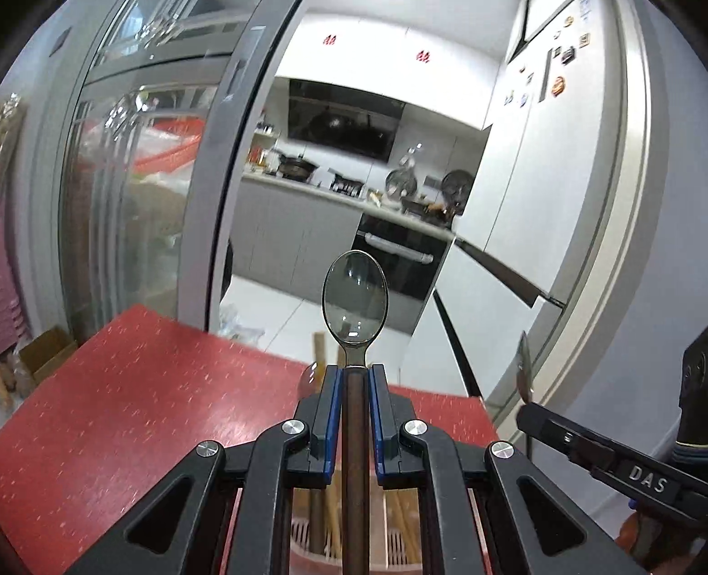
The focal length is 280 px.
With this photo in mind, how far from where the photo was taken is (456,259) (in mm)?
1169

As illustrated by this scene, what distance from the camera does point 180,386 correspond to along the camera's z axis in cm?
33.2

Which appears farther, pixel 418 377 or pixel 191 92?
pixel 418 377

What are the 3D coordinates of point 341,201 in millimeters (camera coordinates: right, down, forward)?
(-83, -562, 1773)

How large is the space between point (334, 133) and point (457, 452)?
7.878 ft

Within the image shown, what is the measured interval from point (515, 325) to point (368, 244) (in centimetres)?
135.1

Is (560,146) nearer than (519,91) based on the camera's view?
Yes

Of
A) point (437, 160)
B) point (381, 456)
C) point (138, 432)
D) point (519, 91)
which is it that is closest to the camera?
point (381, 456)

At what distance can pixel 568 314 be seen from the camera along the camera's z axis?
17.72 inches

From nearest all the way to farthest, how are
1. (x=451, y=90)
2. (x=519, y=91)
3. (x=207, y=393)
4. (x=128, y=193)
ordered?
(x=207, y=393)
(x=128, y=193)
(x=519, y=91)
(x=451, y=90)

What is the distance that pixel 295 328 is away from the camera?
164.4 cm

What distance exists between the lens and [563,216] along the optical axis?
0.461m

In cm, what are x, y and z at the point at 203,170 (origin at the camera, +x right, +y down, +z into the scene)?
(-24.2, -19.1, 37.7)

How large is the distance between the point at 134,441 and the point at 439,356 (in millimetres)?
944

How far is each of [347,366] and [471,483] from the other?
7.4 centimetres

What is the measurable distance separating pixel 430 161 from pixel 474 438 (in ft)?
7.064

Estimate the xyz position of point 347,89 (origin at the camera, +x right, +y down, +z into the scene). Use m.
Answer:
(-0.050, -1.408, 1.622)

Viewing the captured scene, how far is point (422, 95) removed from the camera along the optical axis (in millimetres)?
1542

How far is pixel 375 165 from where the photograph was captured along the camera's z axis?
2.139m

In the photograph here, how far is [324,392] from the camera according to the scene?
9.7 cm

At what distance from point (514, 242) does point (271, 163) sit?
2010 millimetres

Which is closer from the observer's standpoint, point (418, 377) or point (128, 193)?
point (128, 193)

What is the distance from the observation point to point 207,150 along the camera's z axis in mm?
365
